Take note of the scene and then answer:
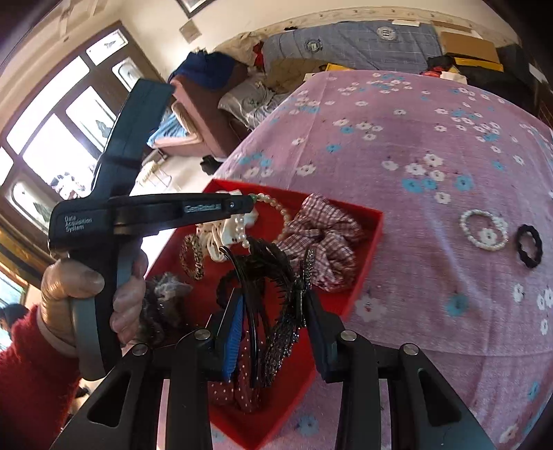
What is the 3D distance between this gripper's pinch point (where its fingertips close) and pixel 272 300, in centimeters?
7.6

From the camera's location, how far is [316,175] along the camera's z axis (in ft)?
0.889

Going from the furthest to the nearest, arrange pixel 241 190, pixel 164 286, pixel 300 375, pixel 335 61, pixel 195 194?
pixel 335 61 → pixel 241 190 → pixel 164 286 → pixel 300 375 → pixel 195 194

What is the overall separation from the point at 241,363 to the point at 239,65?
6.621ft

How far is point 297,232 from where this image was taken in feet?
0.641

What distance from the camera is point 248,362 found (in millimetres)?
154

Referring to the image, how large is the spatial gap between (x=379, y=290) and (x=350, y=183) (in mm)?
135

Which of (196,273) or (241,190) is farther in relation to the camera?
(241,190)

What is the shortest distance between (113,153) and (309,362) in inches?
8.18

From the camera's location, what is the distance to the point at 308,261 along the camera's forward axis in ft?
0.441

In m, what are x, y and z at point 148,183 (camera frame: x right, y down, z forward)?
(-1.488, -0.664, 2.167)

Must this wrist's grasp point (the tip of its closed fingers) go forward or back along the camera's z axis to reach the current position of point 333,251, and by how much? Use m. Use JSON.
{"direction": "forward", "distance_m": 0.046}

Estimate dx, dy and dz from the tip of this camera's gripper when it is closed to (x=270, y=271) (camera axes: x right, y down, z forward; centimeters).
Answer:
(-0.3, -1.6, 0.7)

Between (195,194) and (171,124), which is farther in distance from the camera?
(171,124)

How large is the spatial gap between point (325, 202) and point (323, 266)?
0.063 metres

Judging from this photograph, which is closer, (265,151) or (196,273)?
(196,273)

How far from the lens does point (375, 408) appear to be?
4.1 cm

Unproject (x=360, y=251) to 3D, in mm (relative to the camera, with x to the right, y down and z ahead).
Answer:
(80, 11, 183)

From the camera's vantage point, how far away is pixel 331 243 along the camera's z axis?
0.178 meters

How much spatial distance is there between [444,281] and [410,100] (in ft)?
1.196

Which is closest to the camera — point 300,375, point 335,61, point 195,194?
point 195,194

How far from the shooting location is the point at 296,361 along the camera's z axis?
0.163 m

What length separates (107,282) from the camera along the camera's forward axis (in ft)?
0.350

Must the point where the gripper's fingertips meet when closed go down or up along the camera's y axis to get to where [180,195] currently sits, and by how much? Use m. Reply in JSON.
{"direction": "up", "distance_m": 0.060}

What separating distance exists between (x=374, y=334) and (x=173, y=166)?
277.6 cm

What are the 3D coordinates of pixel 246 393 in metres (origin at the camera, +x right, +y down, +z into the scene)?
(-0.021, 0.125, 0.138)

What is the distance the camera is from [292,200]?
23.2cm
